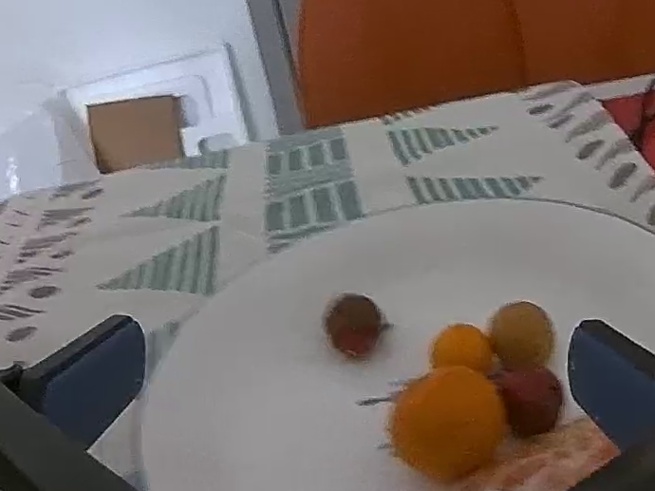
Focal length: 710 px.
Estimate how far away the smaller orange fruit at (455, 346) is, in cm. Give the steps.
Real size ≈ 2.3 cm
Opposite edges: (431, 344), (493, 350)
Apparent size = √((493 − 431)² + (350 − 344)²) = 62 px
Depth = focal length × real size ÷ apparent size = 710 × 2.3 ÷ 62 = 26.3 cm
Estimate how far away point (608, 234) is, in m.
0.276
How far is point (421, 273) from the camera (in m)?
0.307
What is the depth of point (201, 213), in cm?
44.8
